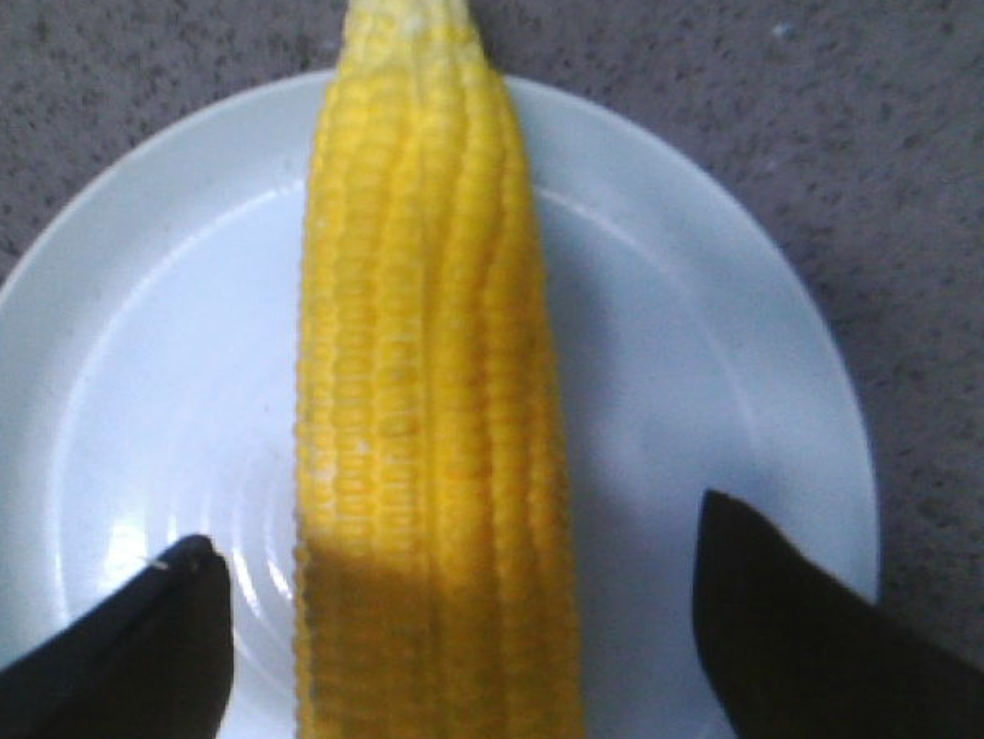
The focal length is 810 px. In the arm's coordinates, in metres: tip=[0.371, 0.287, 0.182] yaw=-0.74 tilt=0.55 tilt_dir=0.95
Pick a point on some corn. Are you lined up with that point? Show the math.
Corn: pixel (427, 402)
Going straight down, the gripper lands at: (476, 584)
Error right in the image: about -0.007 m
Error up in the image: about 0.027 m
Image right, in the arm's axes = (cos(yaw), sin(yaw)) = (cos(-0.74), sin(-0.74)) = (0.738, -0.674)
Image up, in the arm's axes = (-sin(yaw), cos(yaw)) = (0.674, 0.738)
Move = error right * image right + error up * image up = -0.007 * (0.738, -0.674) + 0.027 * (0.674, 0.738) = (0.013, 0.025) m
New position = tip + move = (0.371, 0.287) + (0.013, 0.025) = (0.384, 0.312) m
Distance to move = sqrt(0.013^2 + 0.025^2) = 0.028 m
Lined up (within 0.02 m)? 0.028 >= 0.02, so no
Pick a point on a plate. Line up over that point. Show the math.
Plate: pixel (145, 367)
Going straight down, the gripper lands at: (476, 584)
Error right in the image: about -0.074 m
Error up in the image: about 0.044 m
Image right, in the arm's axes = (cos(yaw), sin(yaw)) = (cos(-0.74), sin(-0.74)) = (0.738, -0.674)
Image up, in the arm's axes = (-sin(yaw), cos(yaw)) = (0.674, 0.738)
Move = error right * image right + error up * image up = -0.074 * (0.738, -0.674) + 0.044 * (0.674, 0.738) = (-0.025, 0.082) m
New position = tip + move = (0.371, 0.287) + (-0.025, 0.082) = (0.346, 0.369) m
Distance to move = sqrt((-0.025)^2 + 0.082^2) = 0.086 m
Lined up already (within 0.02 m)? 0.086 >= 0.02, so no
